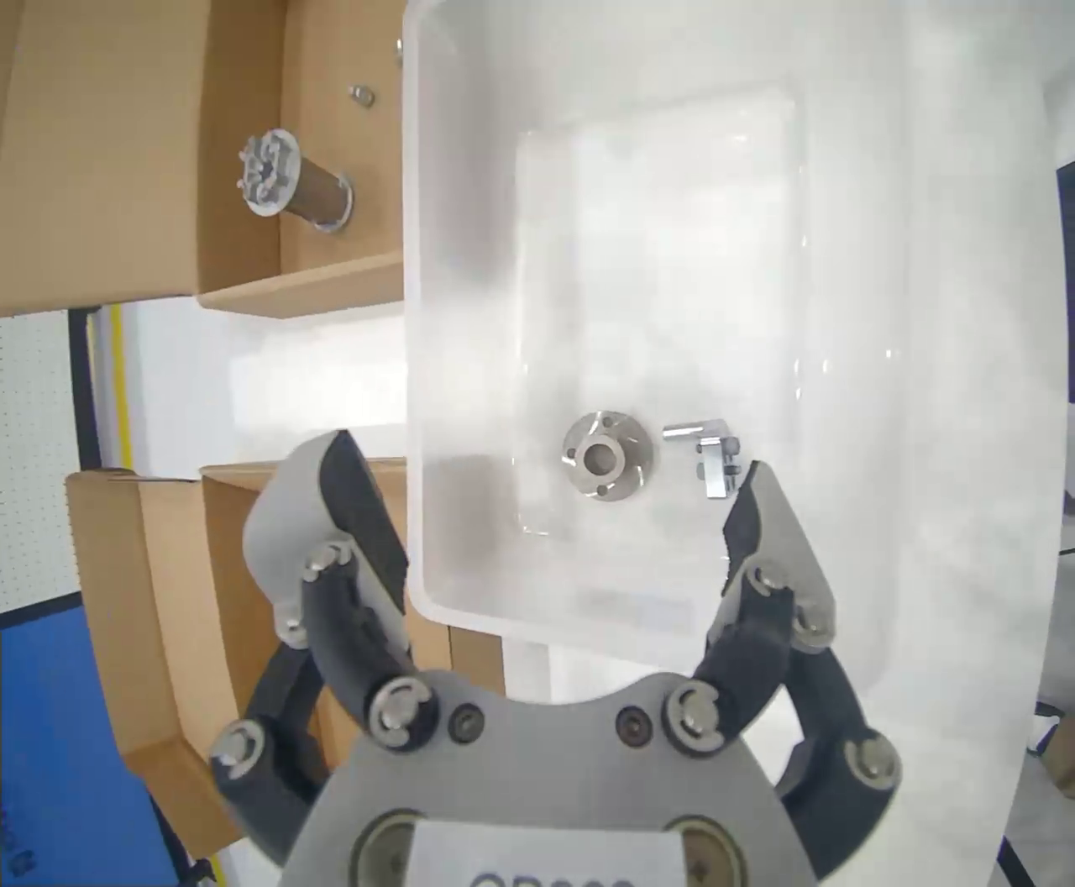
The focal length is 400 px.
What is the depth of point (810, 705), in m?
0.074
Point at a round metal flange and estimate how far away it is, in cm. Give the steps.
Position in the image: (606, 453)
Edges: (587, 414), (628, 496)
Span in pixels = √((628 − 587)² + (496 − 414)²) = 92 px
Physical span ≈ 5.4 cm
Distance from the camera = focal length × physical span / span in pixels = 400 × 5.4 / 92 = 23.5 cm
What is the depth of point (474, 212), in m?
0.239
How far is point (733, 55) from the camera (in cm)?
20.2
